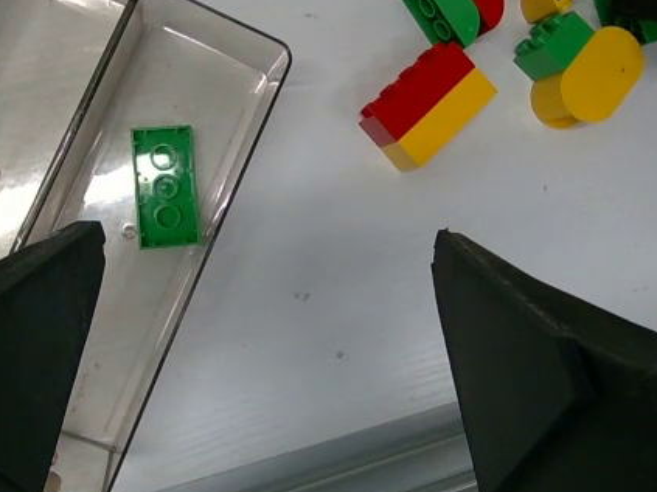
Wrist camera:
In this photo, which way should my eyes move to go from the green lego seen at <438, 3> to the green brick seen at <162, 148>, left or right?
left
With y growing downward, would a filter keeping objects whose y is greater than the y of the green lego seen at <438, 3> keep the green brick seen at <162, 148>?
yes
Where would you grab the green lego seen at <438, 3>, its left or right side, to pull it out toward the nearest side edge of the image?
right
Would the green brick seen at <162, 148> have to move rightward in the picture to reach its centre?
yes
